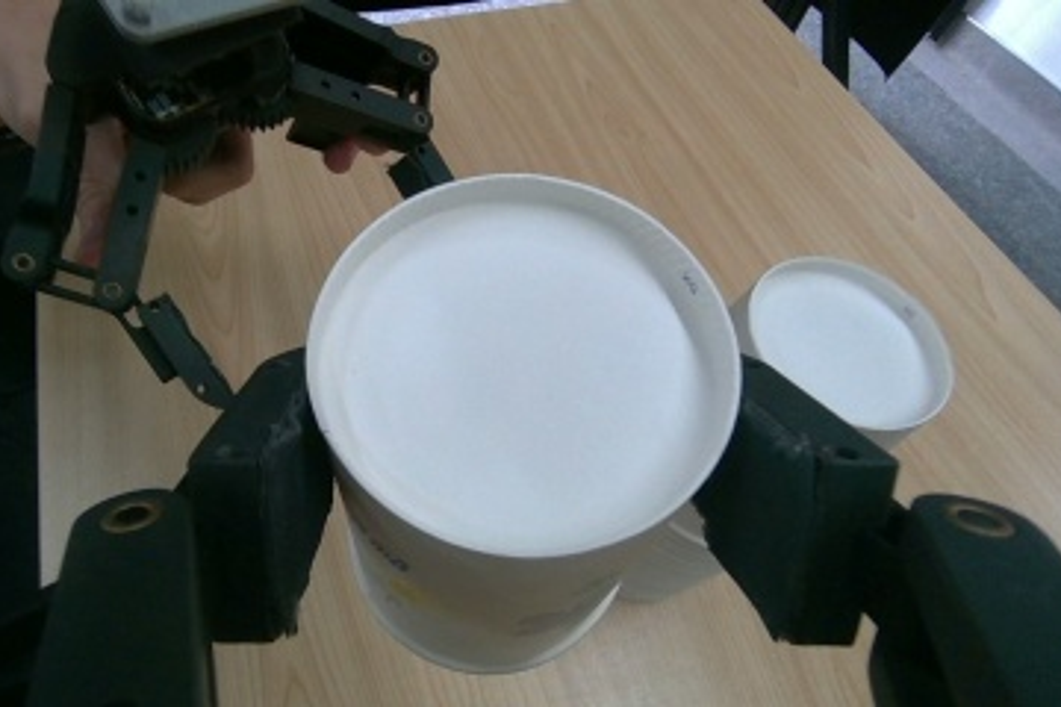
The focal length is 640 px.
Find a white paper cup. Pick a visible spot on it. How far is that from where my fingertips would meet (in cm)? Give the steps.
Where the fingertips would meet: pixel (500, 390), depth ~ 11.2 cm
White paper cup: pixel (526, 363), depth ~ 7.8 cm
Ahead = object depth - fingertip depth = 7.8 - 11.2 = -3.4 cm
Right of the fingertips ~ 0.0 cm
Down from the fingertips ~ -0.5 cm
Distance = sqrt(ahead**2 + right**2 + down**2) = sqrt((-3.4)**2 + 0.0**2 + (-0.5)**2) = 3.4 cm
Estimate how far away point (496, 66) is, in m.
0.496
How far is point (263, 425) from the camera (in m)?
0.074
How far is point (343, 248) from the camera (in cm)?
39.6
